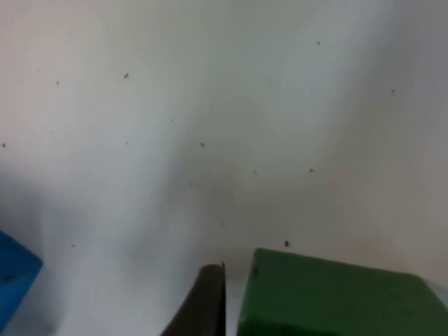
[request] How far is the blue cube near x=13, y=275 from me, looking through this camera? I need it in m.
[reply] approx. 0.136 m
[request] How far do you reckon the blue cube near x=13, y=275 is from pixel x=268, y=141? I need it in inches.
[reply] approx. 3.6 in
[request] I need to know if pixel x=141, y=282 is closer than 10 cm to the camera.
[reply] no
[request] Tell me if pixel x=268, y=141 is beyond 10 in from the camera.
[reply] no
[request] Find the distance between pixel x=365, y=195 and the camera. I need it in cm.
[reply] approx. 12.9 cm
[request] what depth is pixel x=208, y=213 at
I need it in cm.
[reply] approx. 13.7 cm
